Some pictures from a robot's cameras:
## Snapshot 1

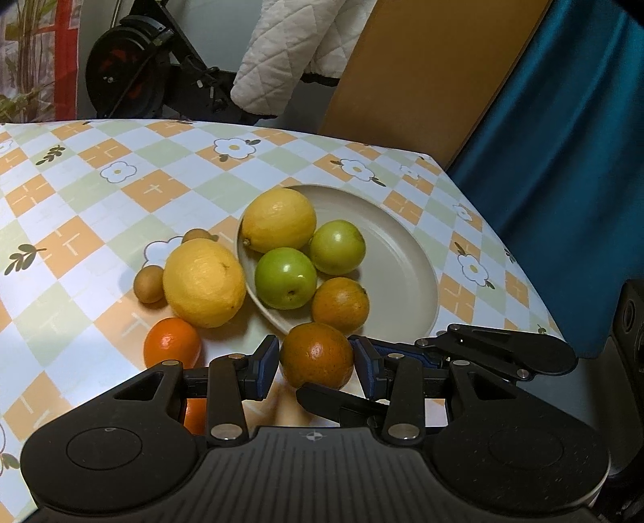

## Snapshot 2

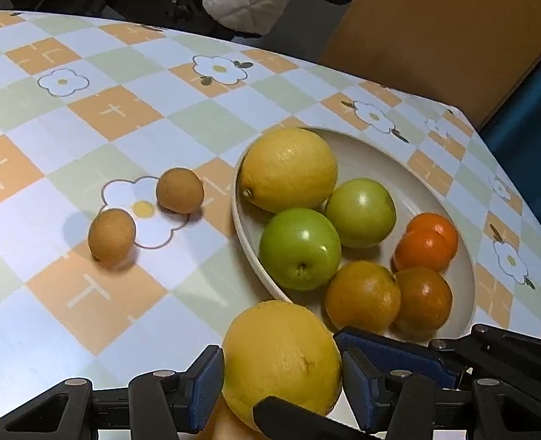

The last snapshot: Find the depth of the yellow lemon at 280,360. 14.0 cm
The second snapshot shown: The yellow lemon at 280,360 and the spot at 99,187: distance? 16.2 cm
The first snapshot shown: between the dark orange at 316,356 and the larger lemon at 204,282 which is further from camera the larger lemon
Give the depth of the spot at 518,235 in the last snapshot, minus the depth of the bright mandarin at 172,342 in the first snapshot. 25.6 cm
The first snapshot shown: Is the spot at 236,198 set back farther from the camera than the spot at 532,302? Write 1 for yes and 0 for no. 0
